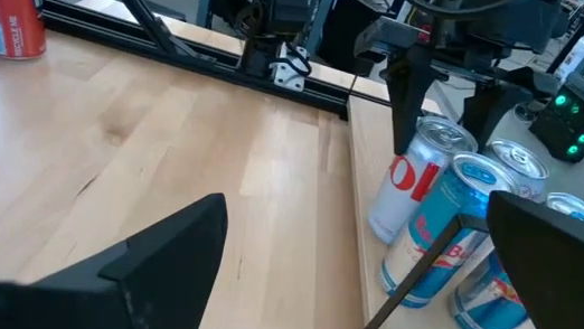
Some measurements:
Input: The silver can at pixel (563, 201) should sit in the middle of the final image. Adding canvas is not allowed, only trimming: which side, left or right?
Output: Left.
Input: Printing this photo line by line beginning at the top, would the silver can at pixel (563, 201) start printing later than the blue-tabbed can at pixel (487, 307)?
Output: No.
